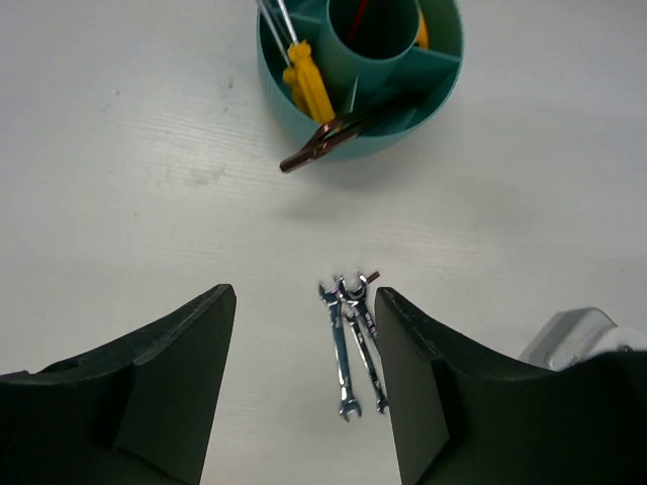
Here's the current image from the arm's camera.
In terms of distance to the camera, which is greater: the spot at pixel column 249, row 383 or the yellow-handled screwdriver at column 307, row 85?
spot at pixel column 249, row 383
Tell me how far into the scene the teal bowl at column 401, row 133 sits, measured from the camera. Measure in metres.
0.275
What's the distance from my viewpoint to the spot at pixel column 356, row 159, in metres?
0.368
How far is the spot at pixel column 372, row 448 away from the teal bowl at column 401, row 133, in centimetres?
28.3
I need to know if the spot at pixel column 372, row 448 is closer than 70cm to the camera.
Yes.
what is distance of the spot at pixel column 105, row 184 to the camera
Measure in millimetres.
334
